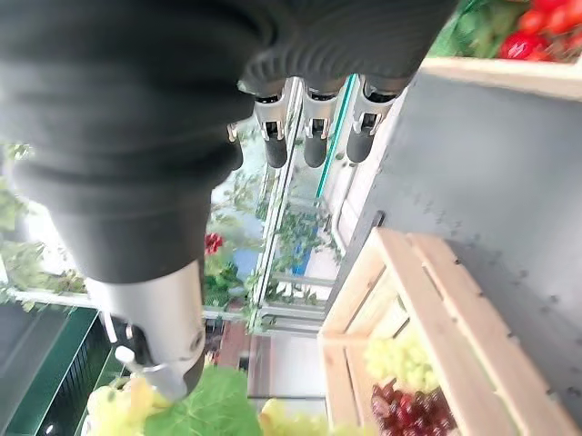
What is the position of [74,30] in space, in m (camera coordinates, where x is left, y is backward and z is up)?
(0.030, -0.042, 0.030)

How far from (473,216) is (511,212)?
0.063 meters

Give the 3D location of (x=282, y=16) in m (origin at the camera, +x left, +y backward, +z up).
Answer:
(-0.001, -0.060, 0.045)

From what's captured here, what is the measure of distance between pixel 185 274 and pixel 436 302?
407 millimetres

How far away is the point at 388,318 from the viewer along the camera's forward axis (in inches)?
24.99

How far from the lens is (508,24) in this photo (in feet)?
1.152

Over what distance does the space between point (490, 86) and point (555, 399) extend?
450mm

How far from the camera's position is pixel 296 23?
63 millimetres

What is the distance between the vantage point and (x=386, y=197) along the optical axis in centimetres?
75.1

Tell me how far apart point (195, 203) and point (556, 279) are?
441 mm

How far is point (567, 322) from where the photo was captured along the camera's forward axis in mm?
314

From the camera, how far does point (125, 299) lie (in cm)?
7.3

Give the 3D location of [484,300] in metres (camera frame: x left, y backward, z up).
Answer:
(-0.300, -0.416, -0.098)

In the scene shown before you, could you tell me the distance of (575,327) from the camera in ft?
1.004

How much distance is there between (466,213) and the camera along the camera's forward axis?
0.480 metres

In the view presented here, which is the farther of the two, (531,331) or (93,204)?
(531,331)

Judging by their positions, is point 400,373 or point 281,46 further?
point 400,373

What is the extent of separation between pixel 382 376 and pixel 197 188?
66.2cm

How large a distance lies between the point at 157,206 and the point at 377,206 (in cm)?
79.4

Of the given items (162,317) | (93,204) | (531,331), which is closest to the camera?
(93,204)

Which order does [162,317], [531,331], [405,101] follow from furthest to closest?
[405,101] > [531,331] > [162,317]

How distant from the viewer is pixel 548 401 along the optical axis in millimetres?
306
